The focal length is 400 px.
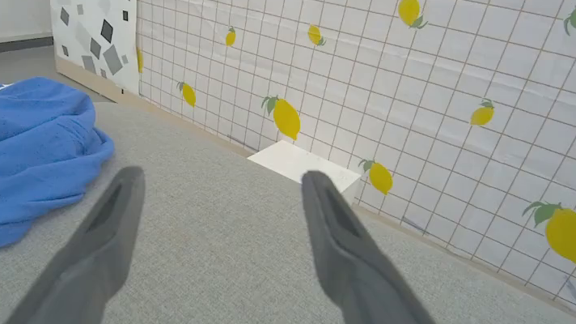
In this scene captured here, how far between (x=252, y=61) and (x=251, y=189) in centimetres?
65.6

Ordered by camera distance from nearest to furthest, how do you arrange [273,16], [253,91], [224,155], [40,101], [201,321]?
[201,321] → [40,101] → [224,155] → [273,16] → [253,91]

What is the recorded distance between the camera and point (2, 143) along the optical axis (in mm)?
304

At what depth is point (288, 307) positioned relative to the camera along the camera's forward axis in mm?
287

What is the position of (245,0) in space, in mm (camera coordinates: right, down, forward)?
(-101, -392, 954)

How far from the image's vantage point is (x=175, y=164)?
427 millimetres

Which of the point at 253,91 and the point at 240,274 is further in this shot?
the point at 253,91

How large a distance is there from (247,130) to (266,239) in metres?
0.76

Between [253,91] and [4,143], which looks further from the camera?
[253,91]

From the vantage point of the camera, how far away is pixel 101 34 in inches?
51.05

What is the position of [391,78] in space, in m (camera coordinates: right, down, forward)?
(0.203, -0.168, 0.846)

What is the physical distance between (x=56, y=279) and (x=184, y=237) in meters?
0.26

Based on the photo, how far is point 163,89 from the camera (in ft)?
4.00

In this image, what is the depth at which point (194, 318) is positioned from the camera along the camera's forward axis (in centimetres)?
25.9

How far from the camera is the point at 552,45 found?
704mm

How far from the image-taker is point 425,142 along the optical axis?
2.807 feet

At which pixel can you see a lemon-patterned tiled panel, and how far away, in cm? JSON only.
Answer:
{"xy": [419, 55], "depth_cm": 80.7}

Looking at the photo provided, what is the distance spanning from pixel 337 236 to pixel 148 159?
373 millimetres
